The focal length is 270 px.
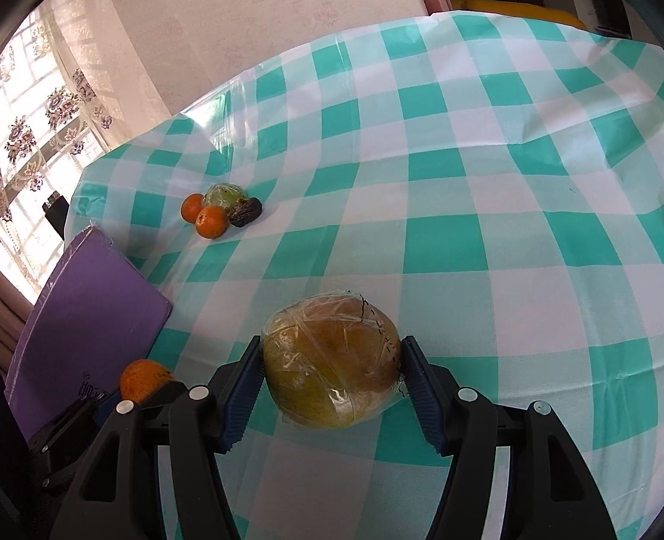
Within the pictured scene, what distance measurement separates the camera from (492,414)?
6.2 cm

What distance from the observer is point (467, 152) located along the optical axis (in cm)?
23.7

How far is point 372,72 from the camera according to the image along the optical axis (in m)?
0.303

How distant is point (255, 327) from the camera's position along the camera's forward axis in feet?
0.611

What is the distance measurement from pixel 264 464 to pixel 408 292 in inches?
5.29

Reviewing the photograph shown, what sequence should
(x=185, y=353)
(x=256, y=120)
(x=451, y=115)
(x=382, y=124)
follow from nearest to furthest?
1. (x=185, y=353)
2. (x=451, y=115)
3. (x=382, y=124)
4. (x=256, y=120)

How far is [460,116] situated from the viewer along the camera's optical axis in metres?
0.250

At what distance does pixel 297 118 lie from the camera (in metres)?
0.358

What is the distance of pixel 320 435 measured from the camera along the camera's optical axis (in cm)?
12.0

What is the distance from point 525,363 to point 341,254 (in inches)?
5.83

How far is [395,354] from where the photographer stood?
10.6cm

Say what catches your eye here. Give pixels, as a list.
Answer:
- lace-curtained window [24,135]

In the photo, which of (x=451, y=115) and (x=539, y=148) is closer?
(x=539, y=148)

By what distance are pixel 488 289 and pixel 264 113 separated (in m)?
0.416

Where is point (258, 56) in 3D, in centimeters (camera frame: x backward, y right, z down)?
(-65.4, -24.5, -71.1)

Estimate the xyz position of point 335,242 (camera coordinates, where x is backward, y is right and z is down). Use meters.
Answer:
(-0.216, 0.003, -0.022)

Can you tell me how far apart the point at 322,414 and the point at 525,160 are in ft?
0.928

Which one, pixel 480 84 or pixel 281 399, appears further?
pixel 480 84
